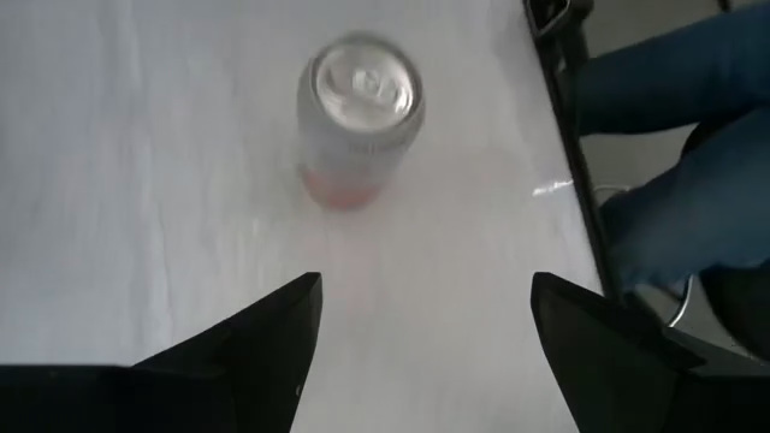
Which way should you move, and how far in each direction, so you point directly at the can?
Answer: 2.4 centimetres to the left; 4.9 centimetres up
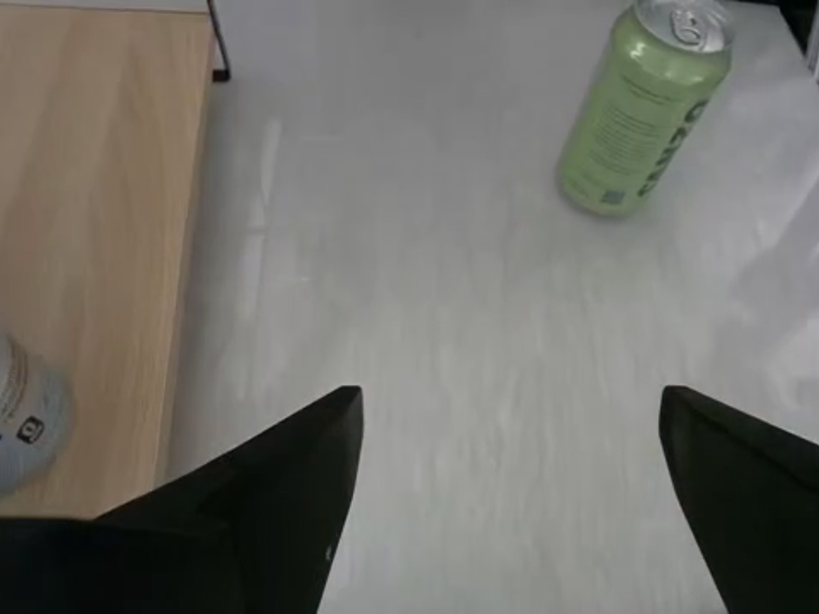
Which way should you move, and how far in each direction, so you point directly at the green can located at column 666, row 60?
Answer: 9.2 centimetres to the right; 8.0 centimetres up
